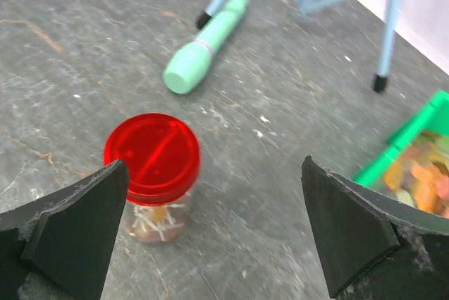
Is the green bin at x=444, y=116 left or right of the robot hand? right
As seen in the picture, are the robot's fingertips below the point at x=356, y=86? yes
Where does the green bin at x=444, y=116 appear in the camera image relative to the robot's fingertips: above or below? above
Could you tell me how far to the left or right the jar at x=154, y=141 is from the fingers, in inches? left 1.6in
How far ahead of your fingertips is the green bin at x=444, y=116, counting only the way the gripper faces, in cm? 15.4cm
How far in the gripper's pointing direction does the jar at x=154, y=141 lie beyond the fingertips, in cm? 4.2cm
